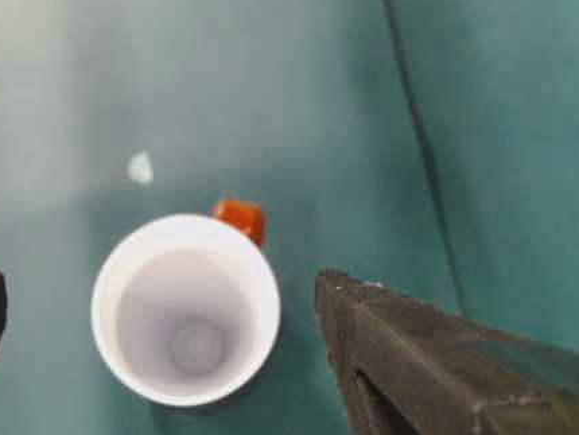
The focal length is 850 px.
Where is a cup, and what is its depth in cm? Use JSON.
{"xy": [185, 300], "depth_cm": 40.8}
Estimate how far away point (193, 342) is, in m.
0.423
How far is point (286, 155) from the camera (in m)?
0.459
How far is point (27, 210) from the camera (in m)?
0.461
